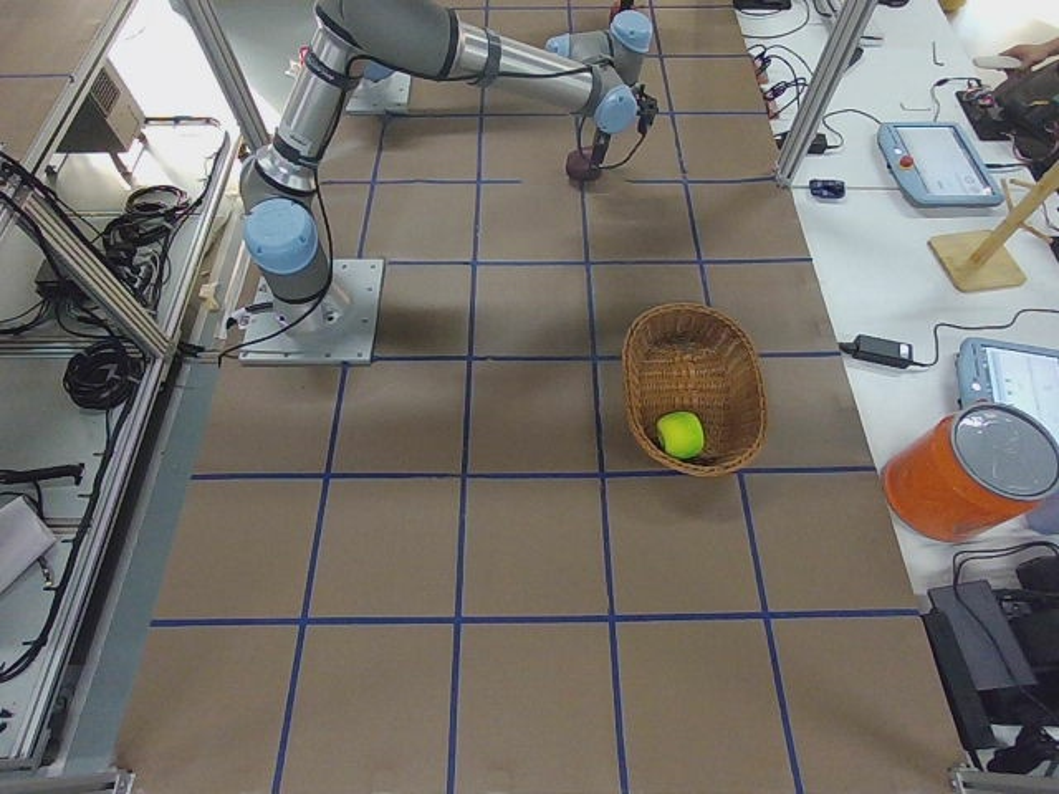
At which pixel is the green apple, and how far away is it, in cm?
(680, 434), 99.8 cm
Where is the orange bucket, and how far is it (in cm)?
(978, 468), 92.0 cm
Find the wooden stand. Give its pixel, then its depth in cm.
(975, 262), 136.9 cm
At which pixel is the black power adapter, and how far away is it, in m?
(892, 353), 1.246 m
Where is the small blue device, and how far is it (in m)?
(818, 187), 1.499 m
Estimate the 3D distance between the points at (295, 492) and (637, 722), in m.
0.657
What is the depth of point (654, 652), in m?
0.920
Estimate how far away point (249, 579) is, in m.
0.977
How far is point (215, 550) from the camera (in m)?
1.001
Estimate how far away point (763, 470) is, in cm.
106.1
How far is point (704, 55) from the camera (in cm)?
166.0
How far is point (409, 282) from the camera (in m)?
1.276
